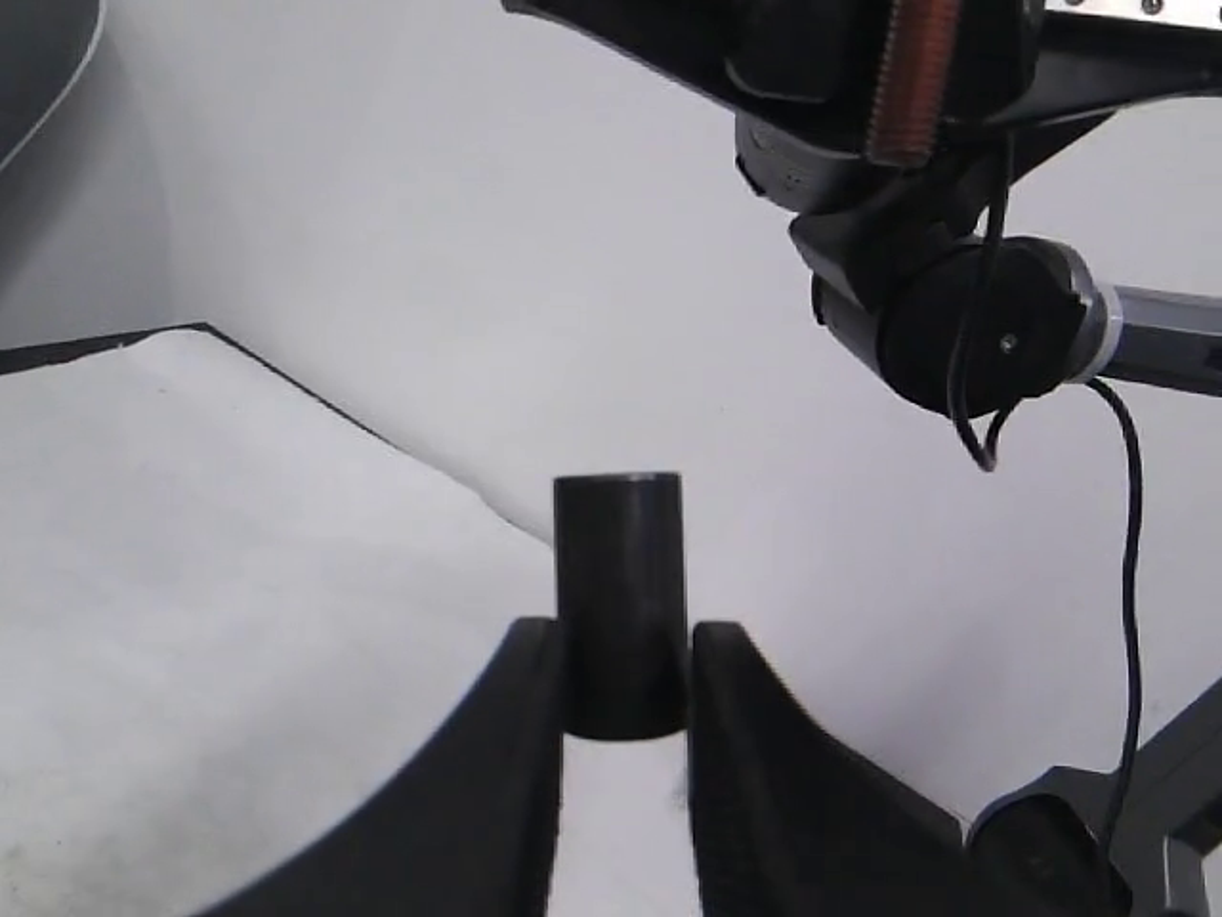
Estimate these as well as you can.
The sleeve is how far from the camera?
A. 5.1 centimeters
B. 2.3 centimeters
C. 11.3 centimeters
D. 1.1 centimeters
C

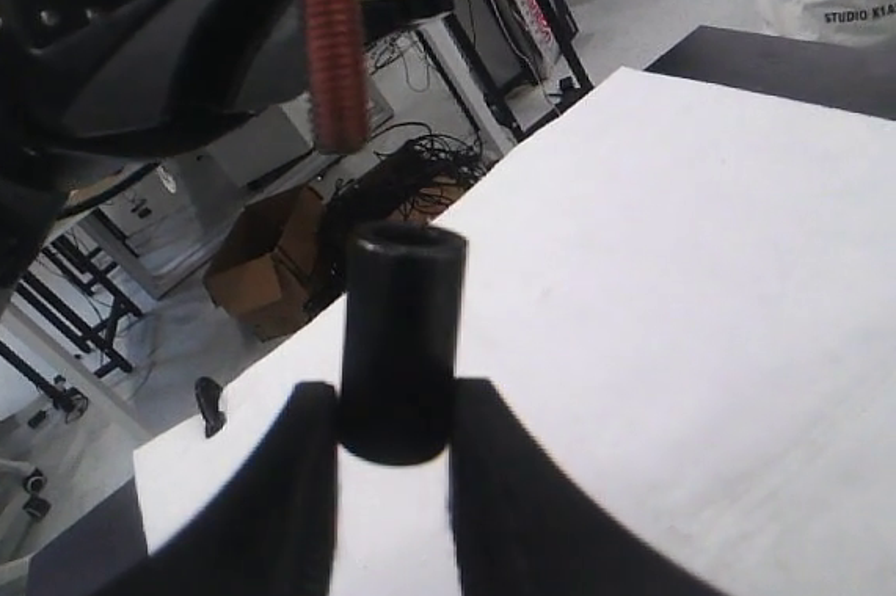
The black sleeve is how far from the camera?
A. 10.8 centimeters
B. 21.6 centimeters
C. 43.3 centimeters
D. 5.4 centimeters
A

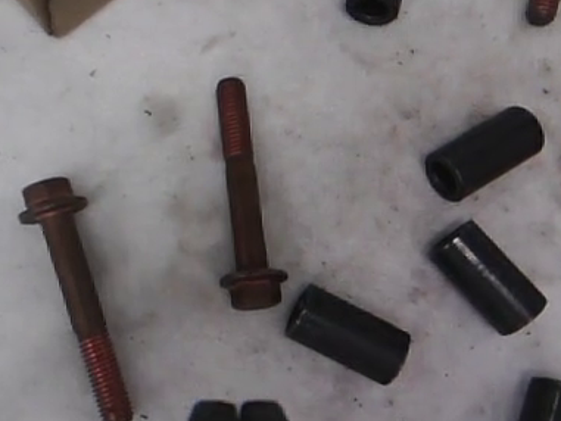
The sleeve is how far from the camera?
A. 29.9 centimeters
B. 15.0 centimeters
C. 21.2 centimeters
C

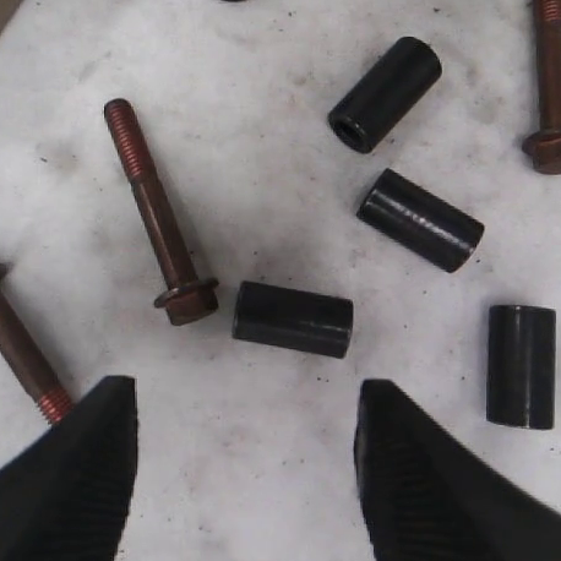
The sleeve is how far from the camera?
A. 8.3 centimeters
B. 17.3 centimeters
B

